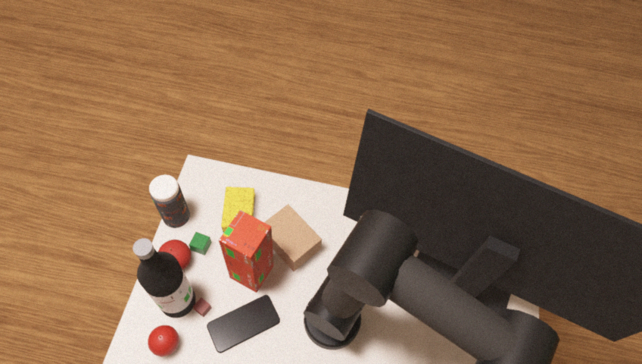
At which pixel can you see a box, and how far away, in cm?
(247, 250), 90.1 cm

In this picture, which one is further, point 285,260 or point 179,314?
point 285,260

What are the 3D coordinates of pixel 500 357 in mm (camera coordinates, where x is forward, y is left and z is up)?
(680, -245, -240)

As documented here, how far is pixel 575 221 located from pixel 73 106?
228.8 cm

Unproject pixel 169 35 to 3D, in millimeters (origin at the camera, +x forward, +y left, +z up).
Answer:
(2627, 799, 775)

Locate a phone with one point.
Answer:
[243, 323]

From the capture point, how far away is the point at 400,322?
3.505ft

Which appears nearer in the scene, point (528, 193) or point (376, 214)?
point (376, 214)

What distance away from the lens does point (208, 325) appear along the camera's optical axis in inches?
40.64

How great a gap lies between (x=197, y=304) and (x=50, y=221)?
1356 millimetres

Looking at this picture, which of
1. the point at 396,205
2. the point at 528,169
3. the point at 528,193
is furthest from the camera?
the point at 528,169

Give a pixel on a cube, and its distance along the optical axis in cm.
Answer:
(202, 307), 103.3 cm

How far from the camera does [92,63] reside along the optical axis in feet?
8.21

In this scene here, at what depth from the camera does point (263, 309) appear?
1.06 m

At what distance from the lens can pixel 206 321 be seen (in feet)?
3.43

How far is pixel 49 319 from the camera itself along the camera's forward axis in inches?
73.94

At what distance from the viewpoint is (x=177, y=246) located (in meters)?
1.06

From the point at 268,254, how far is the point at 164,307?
22.5 centimetres

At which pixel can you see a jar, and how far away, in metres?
(169, 201), 1.034 metres

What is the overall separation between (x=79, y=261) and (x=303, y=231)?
1316 millimetres

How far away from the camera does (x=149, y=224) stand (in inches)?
82.42
